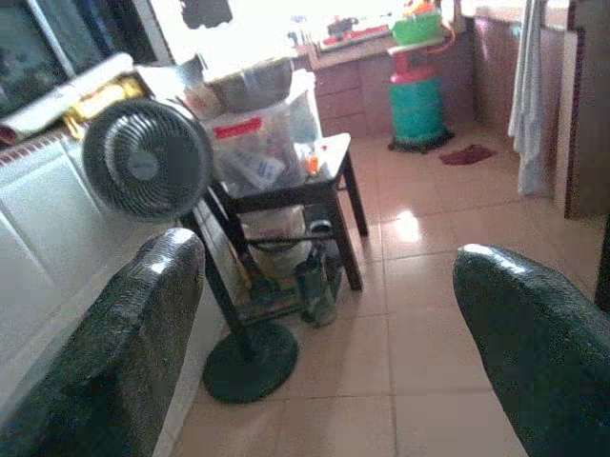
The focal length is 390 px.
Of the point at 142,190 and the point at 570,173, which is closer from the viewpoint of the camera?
the point at 142,190

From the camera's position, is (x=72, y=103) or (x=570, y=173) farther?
(x=570, y=173)

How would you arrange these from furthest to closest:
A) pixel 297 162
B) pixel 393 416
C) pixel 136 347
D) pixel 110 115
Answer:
pixel 297 162, pixel 393 416, pixel 110 115, pixel 136 347

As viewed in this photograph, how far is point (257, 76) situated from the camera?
1012mm

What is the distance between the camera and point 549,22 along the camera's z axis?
3.705 ft

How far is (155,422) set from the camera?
0.241 feet

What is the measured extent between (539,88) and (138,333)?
1.512m

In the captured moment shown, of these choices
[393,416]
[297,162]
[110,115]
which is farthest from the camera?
[297,162]

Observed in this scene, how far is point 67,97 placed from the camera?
2.726ft

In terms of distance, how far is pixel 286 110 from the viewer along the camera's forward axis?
39.70 inches

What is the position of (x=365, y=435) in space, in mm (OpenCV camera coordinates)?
(127, 463, 876)

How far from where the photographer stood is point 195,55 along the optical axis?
52.38 inches

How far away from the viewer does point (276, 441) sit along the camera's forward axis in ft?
2.981

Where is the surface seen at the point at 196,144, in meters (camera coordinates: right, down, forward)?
(-0.212, -0.162, 0.742)

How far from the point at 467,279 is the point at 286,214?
1.212 m

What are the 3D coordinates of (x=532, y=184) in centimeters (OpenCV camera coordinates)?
(85.0, -17.3, 148.4)

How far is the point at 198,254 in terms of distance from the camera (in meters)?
0.099

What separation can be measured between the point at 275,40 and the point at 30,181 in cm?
67.2

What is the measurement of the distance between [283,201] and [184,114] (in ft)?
1.466

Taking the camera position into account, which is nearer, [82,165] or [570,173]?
[82,165]

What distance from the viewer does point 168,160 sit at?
2.467 ft

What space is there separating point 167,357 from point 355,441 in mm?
921

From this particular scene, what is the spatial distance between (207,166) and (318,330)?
2.125 ft
